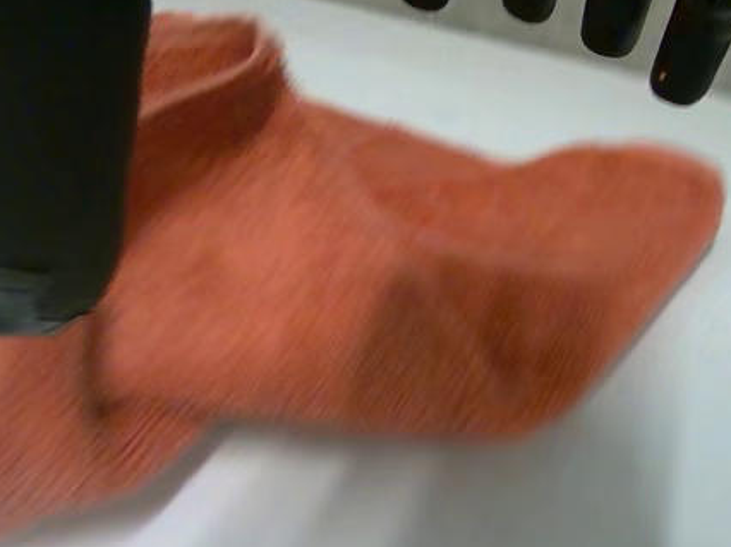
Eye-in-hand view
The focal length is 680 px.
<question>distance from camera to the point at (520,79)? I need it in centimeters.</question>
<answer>Its depth is about 57 cm.</answer>
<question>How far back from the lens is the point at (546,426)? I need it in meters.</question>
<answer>Estimated at 0.23 m.</answer>
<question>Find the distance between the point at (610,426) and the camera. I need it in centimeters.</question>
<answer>It's 23 cm away.</answer>
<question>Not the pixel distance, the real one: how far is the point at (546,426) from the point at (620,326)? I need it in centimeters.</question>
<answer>I get 7 cm.</answer>
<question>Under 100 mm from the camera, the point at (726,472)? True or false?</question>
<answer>False</answer>
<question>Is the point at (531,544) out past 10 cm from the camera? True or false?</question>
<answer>True</answer>
